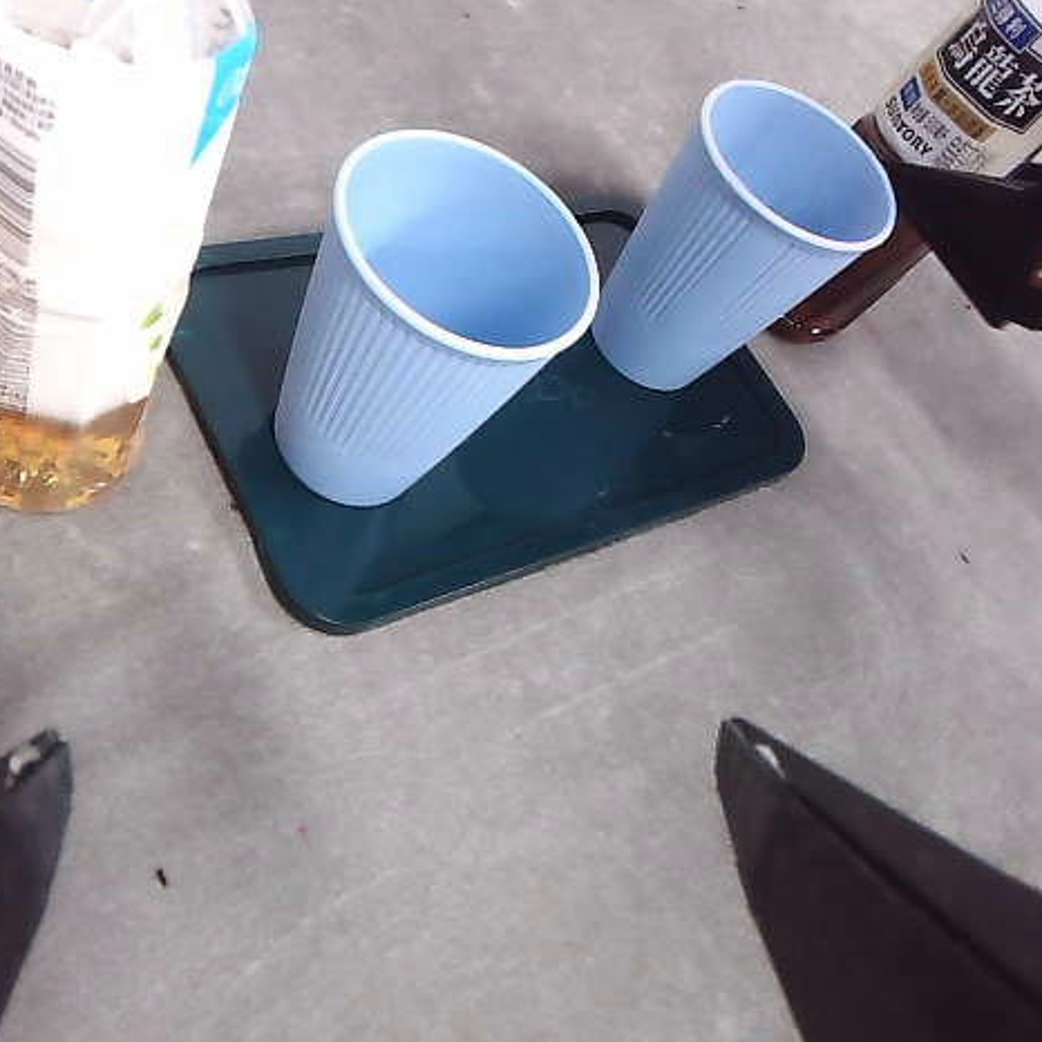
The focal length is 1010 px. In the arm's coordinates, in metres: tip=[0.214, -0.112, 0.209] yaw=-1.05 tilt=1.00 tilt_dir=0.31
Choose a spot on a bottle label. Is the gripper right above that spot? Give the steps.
Bottle label: at (989, 95)
Spot straight below the gripper: (180, 1017)
Error right in the picture ≈ 0.253 m
Error up in the picture ≈ 0.310 m
Picture right, in the arm's axes = (cos(yaw), sin(yaw)) = (cos(-1.05), sin(-1.05)) = (0.498, -0.867)
Picture up, in the arm's axes = (-sin(yaw), cos(yaw)) = (0.867, 0.498)
Move = error right × picture right + error up × picture up = 0.253 × (0.498, -0.867) + 0.310 × (0.867, 0.498) = (0.395, -0.065) m
Target = tip + move = (0.214, -0.112) + (0.395, -0.065) = (0.609, -0.177) m
Distance to move = √(0.395² + (-0.065)²) = 0.400 m
Lined up (within 0.02 m)? 0.400 ≥ 0.02, so no
